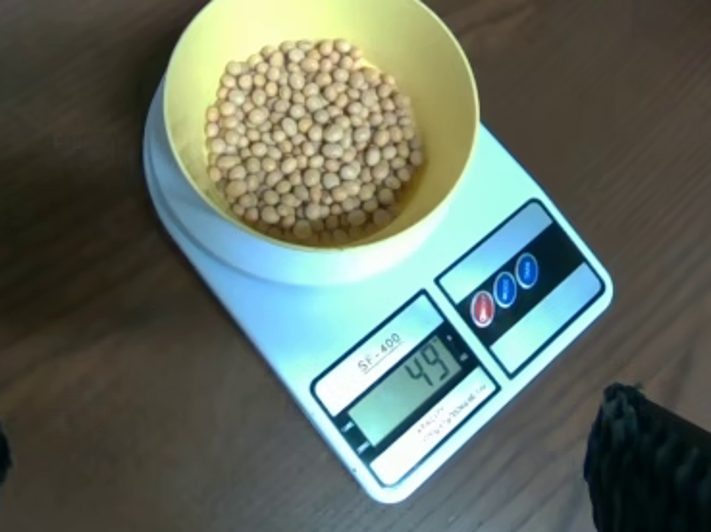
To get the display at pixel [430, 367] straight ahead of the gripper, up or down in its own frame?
Down.
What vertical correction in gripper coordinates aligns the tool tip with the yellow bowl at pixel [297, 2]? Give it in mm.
Up: 35 mm.
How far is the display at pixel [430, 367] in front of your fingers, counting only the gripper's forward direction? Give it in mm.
Approx. 143 mm.
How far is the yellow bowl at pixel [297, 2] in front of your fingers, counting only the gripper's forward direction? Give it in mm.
Approx. 208 mm.
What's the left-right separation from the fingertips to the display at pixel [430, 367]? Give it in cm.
Right: 5.8 cm.
